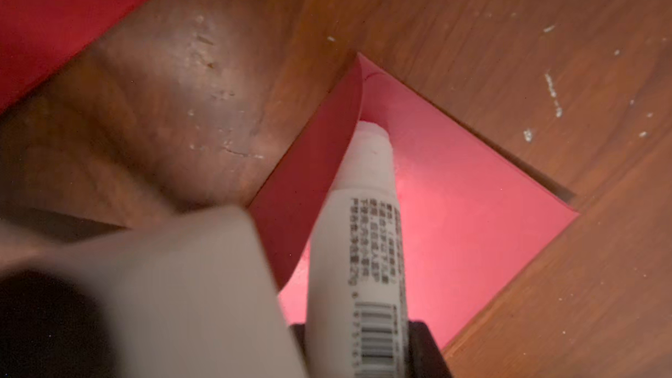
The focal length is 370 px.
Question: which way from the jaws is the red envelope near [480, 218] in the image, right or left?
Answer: right

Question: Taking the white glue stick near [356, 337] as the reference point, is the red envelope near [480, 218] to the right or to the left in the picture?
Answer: right

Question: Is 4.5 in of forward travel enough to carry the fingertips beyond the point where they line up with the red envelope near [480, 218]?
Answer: Yes.

